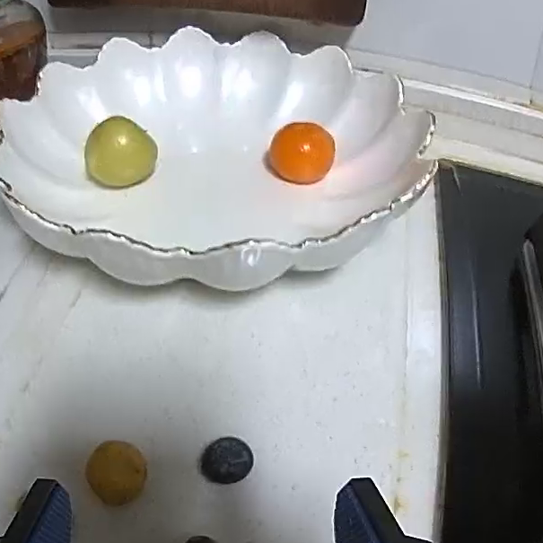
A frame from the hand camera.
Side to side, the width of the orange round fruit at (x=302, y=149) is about 43 mm.
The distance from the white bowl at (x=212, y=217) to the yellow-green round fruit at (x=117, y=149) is 75 mm.
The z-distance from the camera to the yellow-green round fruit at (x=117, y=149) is 333 mm.
